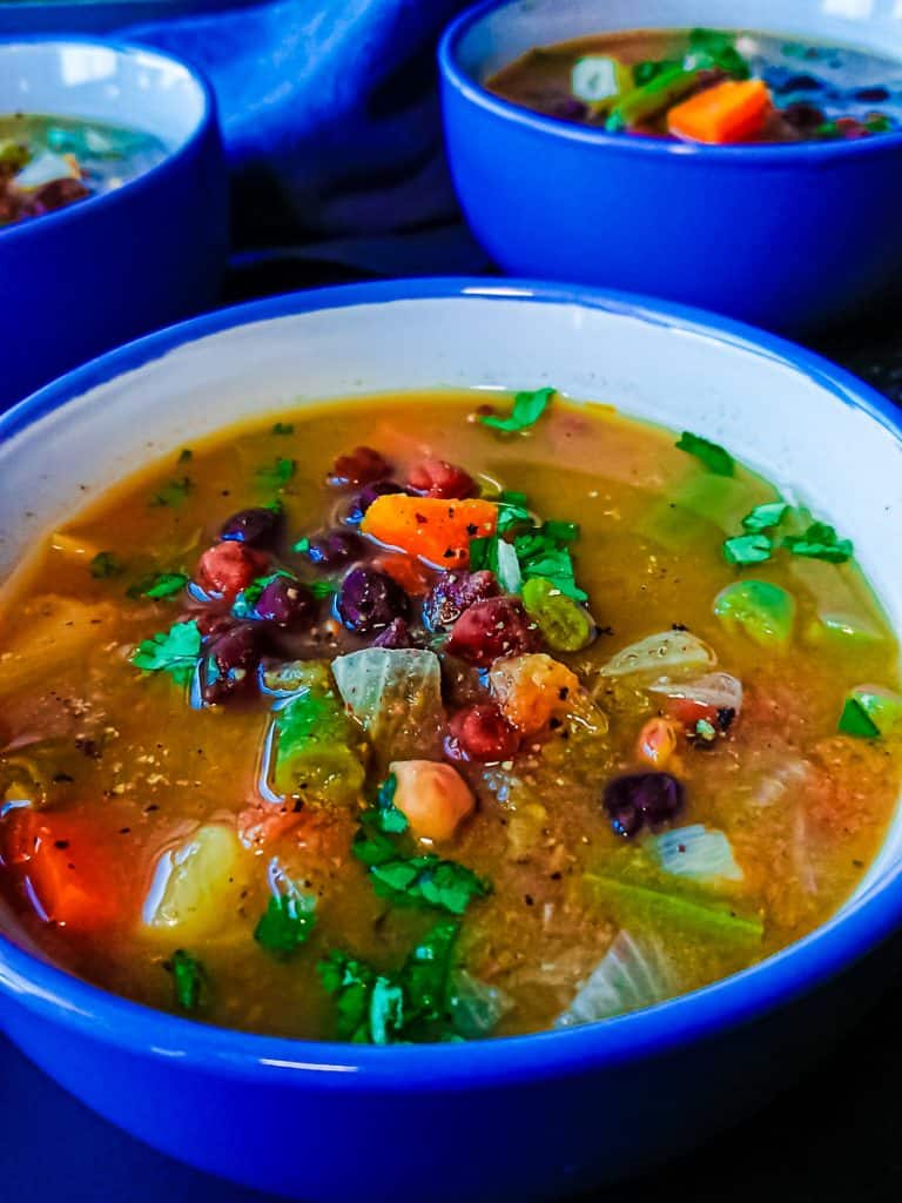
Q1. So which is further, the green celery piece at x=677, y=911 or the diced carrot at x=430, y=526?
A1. the diced carrot

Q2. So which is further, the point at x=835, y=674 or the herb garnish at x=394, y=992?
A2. the point at x=835, y=674

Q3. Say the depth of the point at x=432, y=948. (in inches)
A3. 9.9 in

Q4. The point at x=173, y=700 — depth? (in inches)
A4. 11.3 in

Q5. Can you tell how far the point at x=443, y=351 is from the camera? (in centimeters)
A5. 34.8 cm

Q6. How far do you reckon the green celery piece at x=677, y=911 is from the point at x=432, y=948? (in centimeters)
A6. 3.2 cm

